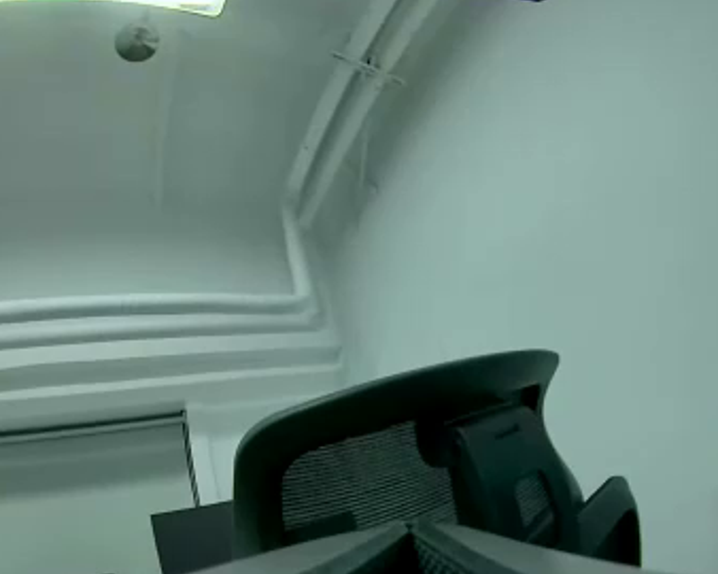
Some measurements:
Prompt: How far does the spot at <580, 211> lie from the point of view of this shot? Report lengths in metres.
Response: about 0.91 m

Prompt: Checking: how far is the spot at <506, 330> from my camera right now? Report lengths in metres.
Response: about 1.10 m

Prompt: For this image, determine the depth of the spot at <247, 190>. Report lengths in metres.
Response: about 2.18 m

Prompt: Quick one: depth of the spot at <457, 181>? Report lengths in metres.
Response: about 1.42 m

